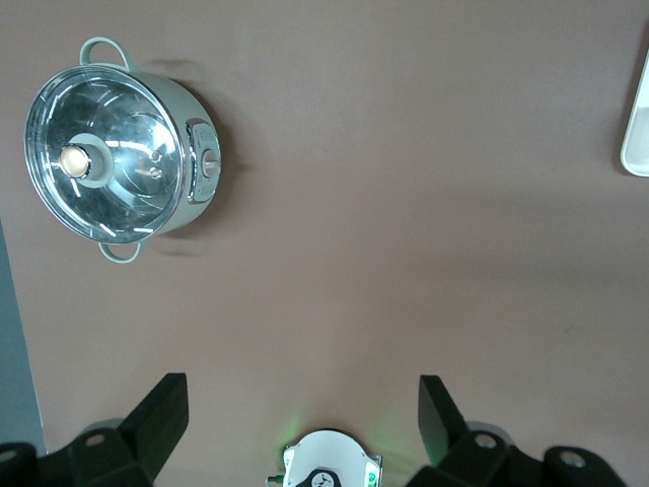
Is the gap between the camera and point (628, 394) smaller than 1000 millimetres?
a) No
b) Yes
b)

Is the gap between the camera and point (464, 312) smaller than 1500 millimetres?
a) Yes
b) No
a)

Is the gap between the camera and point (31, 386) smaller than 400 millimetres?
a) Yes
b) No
b)

